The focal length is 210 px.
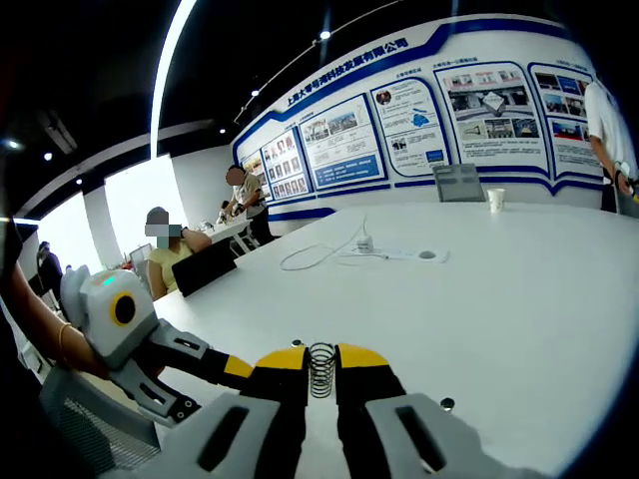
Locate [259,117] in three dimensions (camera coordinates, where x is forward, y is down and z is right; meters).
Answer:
(3.209, -2.386, -1.184)

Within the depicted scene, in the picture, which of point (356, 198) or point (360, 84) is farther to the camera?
point (356, 198)

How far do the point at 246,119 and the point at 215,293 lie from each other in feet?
13.802

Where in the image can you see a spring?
(319,374)

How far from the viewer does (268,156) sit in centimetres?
349.6

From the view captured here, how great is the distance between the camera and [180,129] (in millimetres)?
2913

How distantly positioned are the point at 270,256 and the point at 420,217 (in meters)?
0.591

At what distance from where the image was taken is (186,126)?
9.697ft

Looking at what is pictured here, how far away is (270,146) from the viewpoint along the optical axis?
3.350m

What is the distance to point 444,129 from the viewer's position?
60.49 inches

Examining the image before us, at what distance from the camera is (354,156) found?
2.389 m

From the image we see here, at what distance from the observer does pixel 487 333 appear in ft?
0.626

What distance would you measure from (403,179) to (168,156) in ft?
14.955

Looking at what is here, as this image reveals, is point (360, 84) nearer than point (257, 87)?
Yes

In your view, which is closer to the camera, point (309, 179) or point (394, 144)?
point (394, 144)

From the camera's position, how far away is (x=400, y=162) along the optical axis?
2035 millimetres

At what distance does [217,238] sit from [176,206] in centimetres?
263.5

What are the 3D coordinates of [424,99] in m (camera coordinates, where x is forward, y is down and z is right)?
(1.503, -1.445, 0.992)
